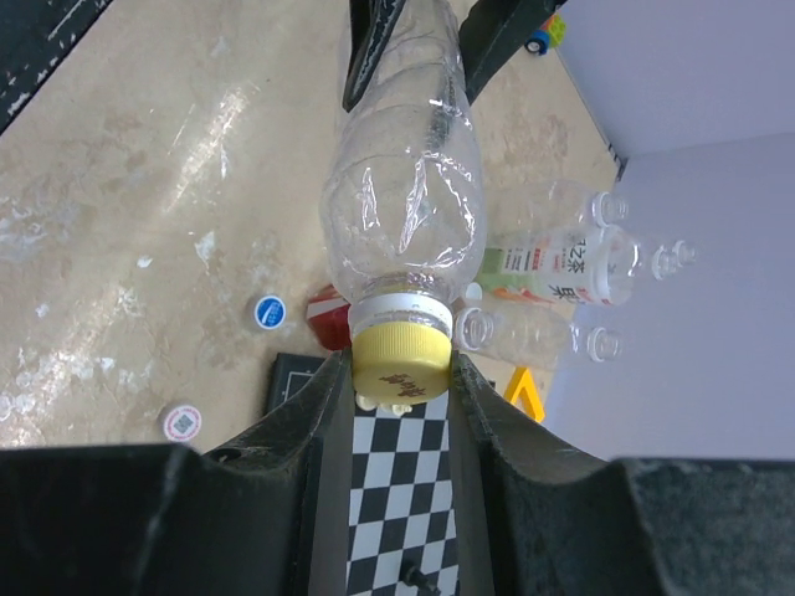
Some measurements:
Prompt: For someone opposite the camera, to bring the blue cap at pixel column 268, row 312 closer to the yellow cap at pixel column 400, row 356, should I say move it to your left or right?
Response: left

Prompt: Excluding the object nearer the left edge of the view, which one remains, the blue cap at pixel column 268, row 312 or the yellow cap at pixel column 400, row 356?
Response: the yellow cap

